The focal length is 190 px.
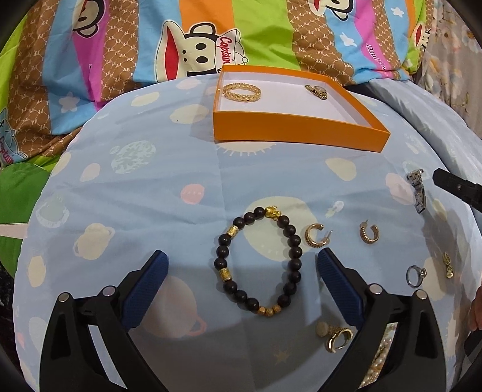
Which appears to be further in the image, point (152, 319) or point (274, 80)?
point (274, 80)

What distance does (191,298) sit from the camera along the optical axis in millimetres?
98

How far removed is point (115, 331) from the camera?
4.1 cm

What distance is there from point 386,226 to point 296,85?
0.972 feet

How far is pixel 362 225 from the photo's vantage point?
0.13m

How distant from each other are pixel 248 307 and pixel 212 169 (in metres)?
0.11

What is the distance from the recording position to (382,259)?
10.9 centimetres

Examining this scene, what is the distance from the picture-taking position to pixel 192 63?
327mm

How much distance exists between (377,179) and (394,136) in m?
0.15

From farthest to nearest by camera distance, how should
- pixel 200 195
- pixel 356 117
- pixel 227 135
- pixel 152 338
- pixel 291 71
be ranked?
pixel 291 71, pixel 356 117, pixel 227 135, pixel 200 195, pixel 152 338

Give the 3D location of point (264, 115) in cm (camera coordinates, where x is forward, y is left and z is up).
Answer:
(15.8, -2.1, 7.2)

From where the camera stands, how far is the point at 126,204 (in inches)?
5.31

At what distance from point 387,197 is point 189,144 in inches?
8.08

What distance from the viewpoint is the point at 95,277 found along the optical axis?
9.6 centimetres

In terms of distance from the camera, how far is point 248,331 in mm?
87

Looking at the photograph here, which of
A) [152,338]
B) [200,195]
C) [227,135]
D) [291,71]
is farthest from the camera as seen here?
[291,71]

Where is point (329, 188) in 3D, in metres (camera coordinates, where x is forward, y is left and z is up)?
(0.148, -0.076, 0.006)

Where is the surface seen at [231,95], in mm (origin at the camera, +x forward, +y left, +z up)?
(238, 14, 140)

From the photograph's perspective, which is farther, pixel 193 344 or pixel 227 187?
pixel 227 187

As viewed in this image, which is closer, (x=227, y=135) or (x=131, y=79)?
(x=227, y=135)

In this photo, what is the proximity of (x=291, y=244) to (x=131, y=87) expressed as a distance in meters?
0.46

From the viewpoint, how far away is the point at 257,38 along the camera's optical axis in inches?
13.39

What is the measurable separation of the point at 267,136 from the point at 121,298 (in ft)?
0.57
